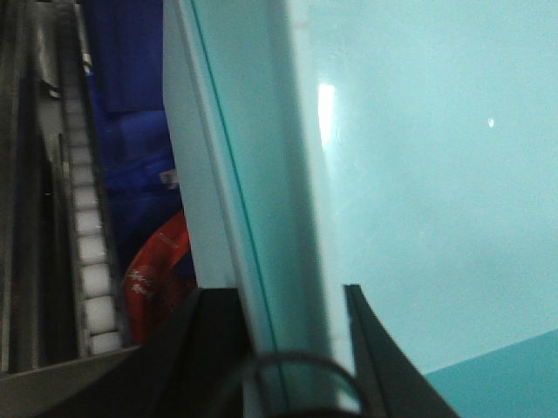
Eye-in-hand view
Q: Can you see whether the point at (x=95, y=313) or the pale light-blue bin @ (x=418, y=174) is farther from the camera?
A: The point at (x=95, y=313)
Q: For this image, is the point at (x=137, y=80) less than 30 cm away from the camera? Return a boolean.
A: False
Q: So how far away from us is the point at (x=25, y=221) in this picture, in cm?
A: Approx. 41.7 cm
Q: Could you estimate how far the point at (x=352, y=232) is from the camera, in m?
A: Approx. 0.202 m
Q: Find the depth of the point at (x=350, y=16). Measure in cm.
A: Approx. 20.3 cm
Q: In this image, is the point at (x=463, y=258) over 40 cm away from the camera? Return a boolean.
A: False
